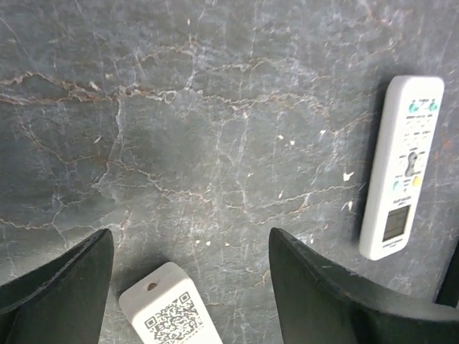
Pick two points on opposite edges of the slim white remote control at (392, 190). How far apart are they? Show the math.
Physical size ≈ 12.9 cm
Endpoints: (378, 258), (418, 76)
Size in the image = √((418 − 378)² + (258 − 76)²) = 186 px
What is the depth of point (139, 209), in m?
0.17
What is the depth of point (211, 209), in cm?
18.9
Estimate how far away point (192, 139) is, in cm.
17.1
